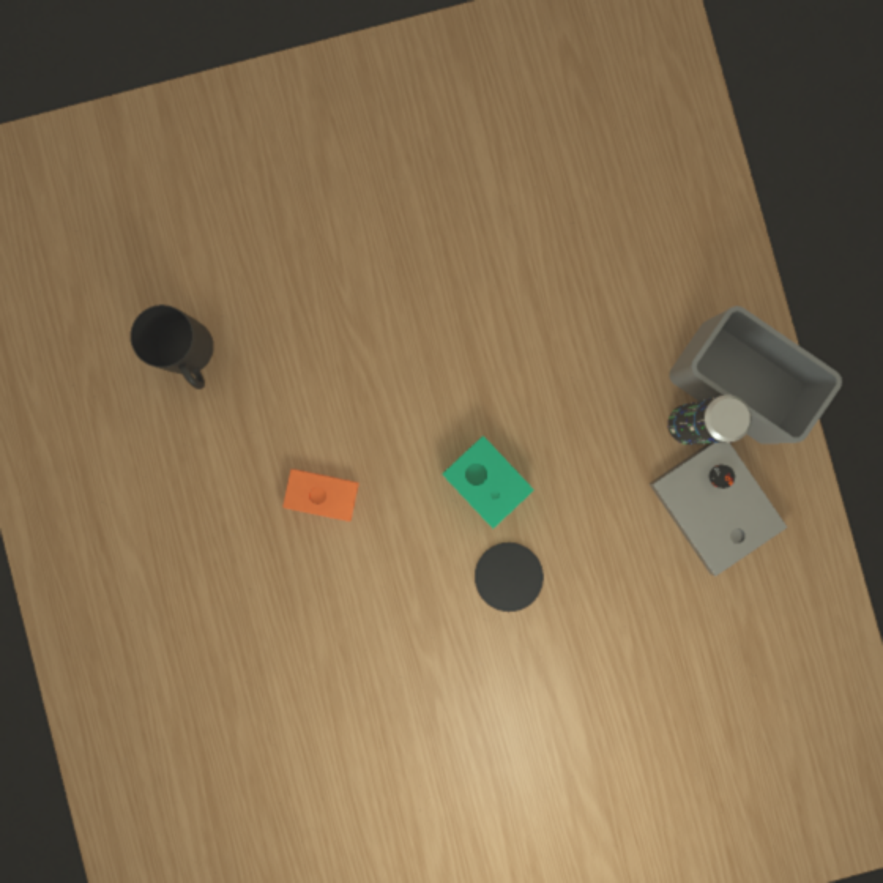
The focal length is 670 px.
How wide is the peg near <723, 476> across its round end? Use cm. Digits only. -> 3.0
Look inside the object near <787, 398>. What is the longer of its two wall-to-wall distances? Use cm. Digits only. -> 15.2
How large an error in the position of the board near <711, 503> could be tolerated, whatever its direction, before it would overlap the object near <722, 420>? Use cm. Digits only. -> 1.0
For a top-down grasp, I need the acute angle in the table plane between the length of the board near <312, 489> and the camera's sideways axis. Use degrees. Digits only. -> 12
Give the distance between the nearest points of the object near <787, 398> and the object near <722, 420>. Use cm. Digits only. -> 0.8
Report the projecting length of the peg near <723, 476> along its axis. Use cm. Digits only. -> 0.9
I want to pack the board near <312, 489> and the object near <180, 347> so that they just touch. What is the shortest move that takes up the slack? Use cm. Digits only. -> 15.0
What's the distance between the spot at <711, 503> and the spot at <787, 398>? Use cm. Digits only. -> 17.4
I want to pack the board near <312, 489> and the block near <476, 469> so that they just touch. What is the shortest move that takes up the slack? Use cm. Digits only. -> 10.9
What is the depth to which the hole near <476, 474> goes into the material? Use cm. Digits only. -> 1.4
